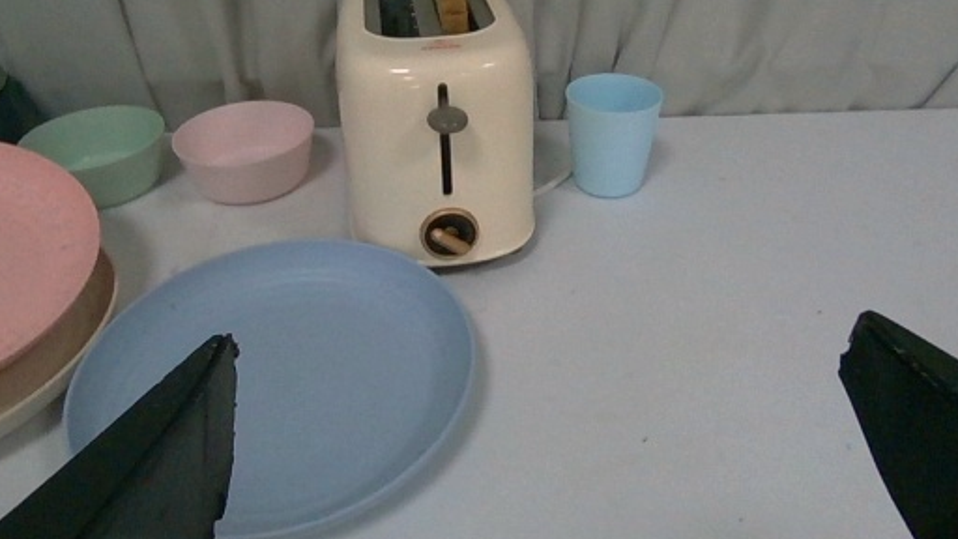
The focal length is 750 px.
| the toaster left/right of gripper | left |
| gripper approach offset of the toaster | 35 cm |
